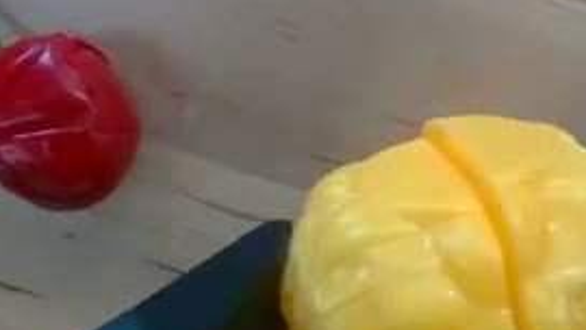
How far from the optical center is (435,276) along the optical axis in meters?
0.08

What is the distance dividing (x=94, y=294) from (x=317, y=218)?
0.184 feet

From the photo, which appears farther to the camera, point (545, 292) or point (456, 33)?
point (456, 33)

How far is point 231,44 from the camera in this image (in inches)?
4.61

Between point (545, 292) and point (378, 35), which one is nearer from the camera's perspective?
point (545, 292)

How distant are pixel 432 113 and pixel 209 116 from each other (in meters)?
0.04

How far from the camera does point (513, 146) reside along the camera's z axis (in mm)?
89

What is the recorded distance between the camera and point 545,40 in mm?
109

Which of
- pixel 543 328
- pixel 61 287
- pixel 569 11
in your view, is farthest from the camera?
pixel 61 287

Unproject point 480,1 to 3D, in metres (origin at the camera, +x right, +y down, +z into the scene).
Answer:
(0.030, -0.026, 0.109)

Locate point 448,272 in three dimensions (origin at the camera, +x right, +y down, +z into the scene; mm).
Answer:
(18, 12, 79)

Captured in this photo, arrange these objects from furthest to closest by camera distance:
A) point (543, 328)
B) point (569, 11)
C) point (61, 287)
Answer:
point (61, 287) → point (569, 11) → point (543, 328)

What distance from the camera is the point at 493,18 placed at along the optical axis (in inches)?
4.31

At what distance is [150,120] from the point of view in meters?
0.12

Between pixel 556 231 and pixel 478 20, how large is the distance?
4.3 centimetres

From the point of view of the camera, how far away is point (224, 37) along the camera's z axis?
117 millimetres

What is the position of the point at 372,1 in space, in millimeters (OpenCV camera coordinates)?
(13, -26, 112)

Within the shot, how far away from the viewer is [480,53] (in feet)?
0.36

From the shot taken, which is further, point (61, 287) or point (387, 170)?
point (61, 287)

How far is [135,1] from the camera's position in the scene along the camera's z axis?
118 mm

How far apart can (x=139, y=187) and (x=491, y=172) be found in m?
0.06
